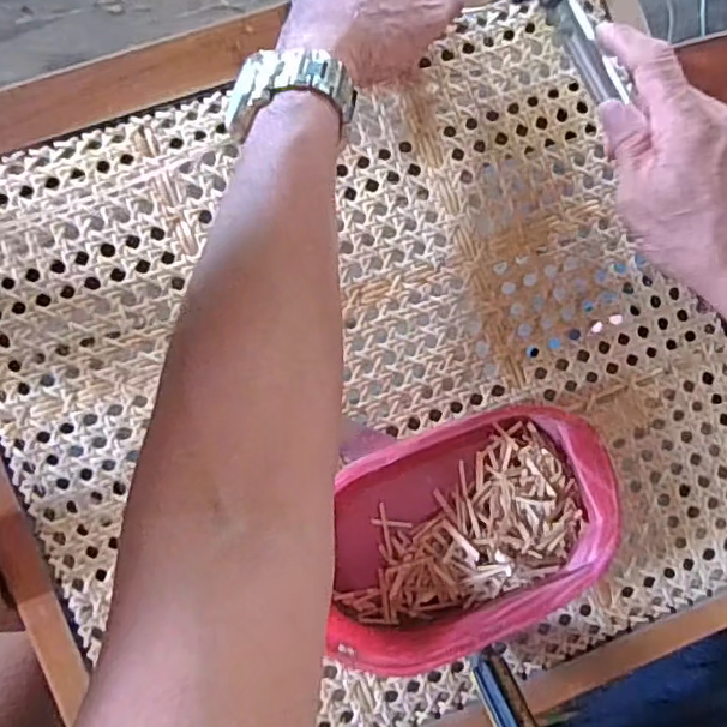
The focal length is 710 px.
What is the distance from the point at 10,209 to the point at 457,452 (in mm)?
307

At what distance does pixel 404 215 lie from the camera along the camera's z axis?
18.05 inches

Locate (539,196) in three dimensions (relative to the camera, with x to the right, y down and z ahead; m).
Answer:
(0.116, -0.110, 0.465)

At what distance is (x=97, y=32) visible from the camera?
0.89 meters

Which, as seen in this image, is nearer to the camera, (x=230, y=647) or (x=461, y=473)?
(x=230, y=647)

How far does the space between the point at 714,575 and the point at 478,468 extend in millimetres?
180

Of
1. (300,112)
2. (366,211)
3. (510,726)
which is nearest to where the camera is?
(300,112)

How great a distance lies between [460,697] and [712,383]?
265 millimetres

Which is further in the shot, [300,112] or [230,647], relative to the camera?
[300,112]

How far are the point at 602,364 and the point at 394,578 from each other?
19.4cm

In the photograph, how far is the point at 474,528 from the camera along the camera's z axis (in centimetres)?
43.8

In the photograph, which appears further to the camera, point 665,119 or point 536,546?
point 536,546

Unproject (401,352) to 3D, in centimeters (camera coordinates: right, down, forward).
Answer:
(2.5, -0.7, 45.6)

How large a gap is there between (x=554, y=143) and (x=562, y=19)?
77 mm

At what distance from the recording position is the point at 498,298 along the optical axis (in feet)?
1.51

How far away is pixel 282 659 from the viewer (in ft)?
0.78

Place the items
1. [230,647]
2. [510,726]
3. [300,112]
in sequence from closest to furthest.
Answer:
[230,647], [300,112], [510,726]

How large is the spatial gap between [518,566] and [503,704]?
0.08m

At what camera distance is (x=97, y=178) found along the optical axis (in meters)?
0.44

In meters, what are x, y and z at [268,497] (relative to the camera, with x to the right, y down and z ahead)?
(-0.036, 0.051, 0.276)

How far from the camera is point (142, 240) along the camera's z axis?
0.44 m

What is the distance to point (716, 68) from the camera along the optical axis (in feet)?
1.39

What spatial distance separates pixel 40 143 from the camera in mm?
442
